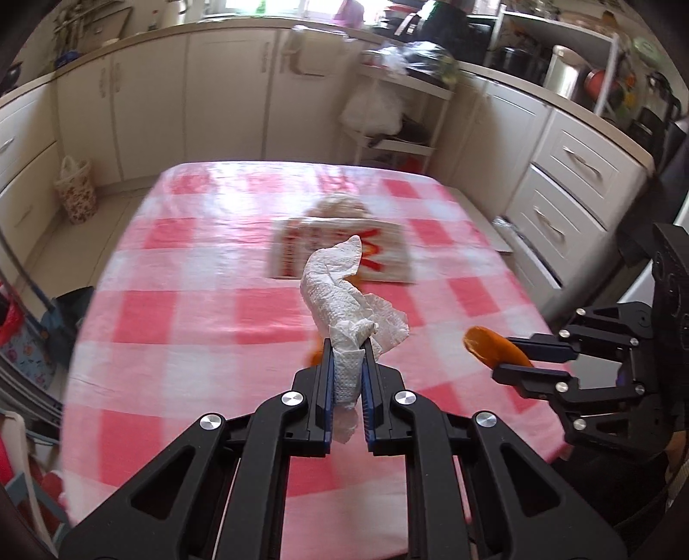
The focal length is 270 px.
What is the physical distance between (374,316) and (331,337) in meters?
0.032

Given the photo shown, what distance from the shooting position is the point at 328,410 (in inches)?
2.95

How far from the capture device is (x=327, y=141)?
3.488 ft

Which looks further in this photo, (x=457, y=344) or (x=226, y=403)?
(x=457, y=344)

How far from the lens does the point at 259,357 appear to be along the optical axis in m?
0.179

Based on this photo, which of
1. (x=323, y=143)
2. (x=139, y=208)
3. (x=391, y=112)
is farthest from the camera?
(x=323, y=143)

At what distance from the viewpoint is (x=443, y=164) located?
39.82 inches

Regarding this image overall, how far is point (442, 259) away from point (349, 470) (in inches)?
9.94

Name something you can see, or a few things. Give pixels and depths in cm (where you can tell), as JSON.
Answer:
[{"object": "white cart", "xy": [406, 147], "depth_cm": 94.7}, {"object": "crumpled brownish wrapper", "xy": [338, 207], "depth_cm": 27.3}, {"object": "floral basket", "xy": [76, 190]}, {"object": "pink checked table", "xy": [194, 310], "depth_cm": 19.1}, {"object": "peel", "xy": [491, 347], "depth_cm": 14.1}, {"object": "crumpled white paper towel", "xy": [340, 293], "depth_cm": 13.1}]

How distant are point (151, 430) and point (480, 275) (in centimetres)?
36.2

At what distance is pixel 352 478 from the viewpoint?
13.1 centimetres

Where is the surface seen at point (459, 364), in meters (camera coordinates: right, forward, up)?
(0.101, 0.206, -0.073)

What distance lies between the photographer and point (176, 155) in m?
0.912

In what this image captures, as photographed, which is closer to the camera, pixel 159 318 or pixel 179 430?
pixel 179 430

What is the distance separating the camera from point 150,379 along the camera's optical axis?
0.141 m

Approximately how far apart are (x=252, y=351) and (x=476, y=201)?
0.964 metres

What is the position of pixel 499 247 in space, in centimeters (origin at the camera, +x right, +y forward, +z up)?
(47.5, 70.1, 9.9)

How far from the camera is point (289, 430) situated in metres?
0.068
